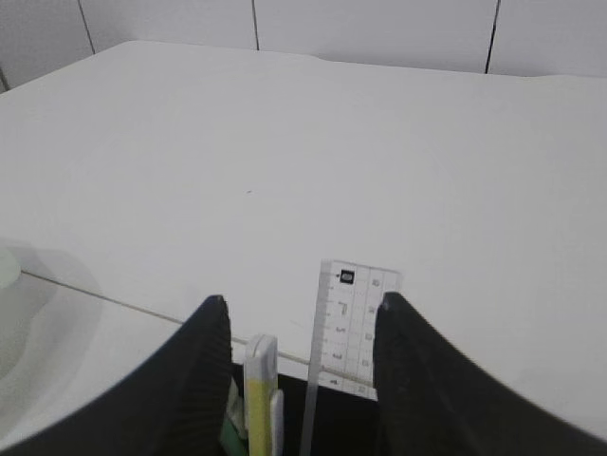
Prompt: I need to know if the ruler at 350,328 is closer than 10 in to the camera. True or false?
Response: True.

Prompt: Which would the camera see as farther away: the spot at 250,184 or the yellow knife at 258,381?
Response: Probably the spot at 250,184.

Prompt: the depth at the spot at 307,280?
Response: Roughly 359 mm from the viewpoint.

